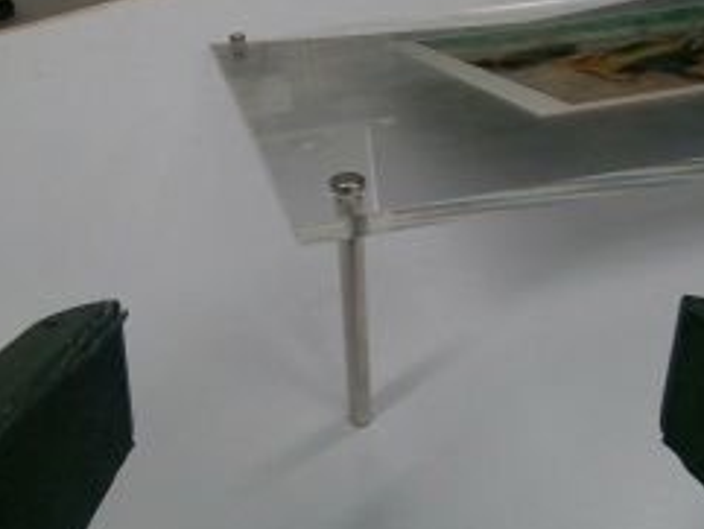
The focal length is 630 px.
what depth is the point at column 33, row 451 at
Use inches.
2.7 in
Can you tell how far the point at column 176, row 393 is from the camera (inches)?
7.0 in
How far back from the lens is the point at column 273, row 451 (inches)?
6.5 in
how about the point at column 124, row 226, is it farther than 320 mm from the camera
no
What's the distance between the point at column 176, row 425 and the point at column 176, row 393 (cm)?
1.1 cm
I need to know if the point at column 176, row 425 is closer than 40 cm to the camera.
yes
